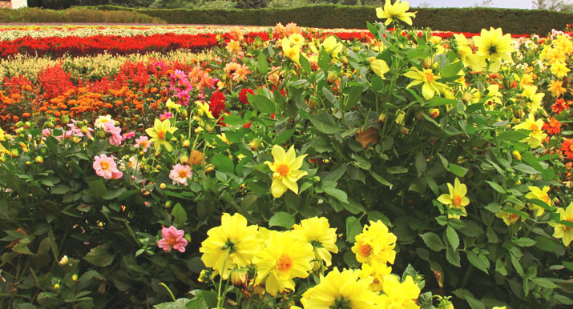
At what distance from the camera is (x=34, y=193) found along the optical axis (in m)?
1.64

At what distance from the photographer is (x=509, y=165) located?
54.4 inches

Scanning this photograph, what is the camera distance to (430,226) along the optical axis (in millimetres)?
1474

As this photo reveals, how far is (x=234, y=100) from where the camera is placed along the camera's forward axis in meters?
2.49

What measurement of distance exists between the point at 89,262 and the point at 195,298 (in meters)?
0.75

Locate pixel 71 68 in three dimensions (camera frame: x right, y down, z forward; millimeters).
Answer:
(-2570, -1037, 5873)

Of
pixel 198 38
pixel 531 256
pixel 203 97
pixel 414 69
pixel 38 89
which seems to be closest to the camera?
pixel 414 69

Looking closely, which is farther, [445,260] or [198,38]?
[198,38]

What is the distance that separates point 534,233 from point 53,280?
5.19 ft

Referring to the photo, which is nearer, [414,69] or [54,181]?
[414,69]

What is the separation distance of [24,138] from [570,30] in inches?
323

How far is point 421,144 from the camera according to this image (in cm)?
142

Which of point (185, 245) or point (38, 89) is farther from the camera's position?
point (38, 89)

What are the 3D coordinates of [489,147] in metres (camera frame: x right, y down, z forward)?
(0.64, -0.02, 1.46)

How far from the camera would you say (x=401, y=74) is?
1.37m

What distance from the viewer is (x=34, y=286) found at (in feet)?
5.66

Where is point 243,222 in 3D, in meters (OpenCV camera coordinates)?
(-0.08, 0.13, 0.94)

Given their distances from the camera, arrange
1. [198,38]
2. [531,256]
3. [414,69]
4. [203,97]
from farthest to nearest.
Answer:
[198,38] > [203,97] > [531,256] > [414,69]

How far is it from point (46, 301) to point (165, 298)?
36 centimetres

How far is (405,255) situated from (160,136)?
0.97 meters

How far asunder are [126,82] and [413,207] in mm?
3834

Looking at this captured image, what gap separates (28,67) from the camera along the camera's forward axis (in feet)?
19.9

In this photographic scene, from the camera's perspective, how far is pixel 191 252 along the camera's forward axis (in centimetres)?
167
